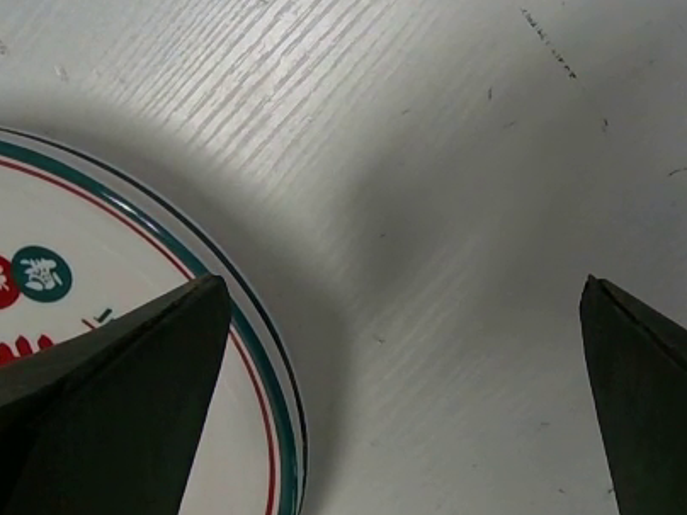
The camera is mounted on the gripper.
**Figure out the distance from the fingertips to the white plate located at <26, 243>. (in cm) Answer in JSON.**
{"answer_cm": 12.2}

